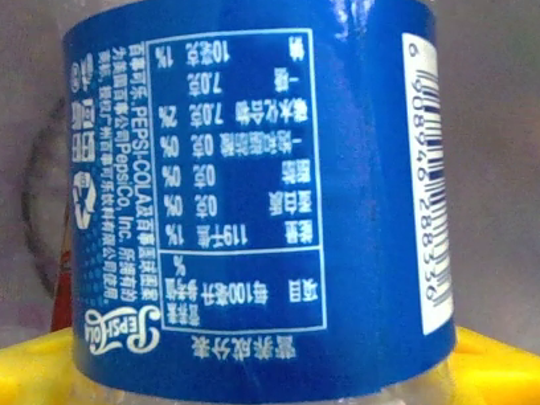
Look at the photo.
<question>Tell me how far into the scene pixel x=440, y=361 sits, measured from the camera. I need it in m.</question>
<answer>0.07</answer>
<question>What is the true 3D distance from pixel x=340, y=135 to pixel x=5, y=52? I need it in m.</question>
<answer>0.22</answer>
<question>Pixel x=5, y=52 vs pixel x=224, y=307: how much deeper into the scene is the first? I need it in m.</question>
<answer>0.17</answer>
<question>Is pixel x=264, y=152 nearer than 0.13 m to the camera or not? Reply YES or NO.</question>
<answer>YES.</answer>
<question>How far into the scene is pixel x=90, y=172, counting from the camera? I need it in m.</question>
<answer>0.06</answer>
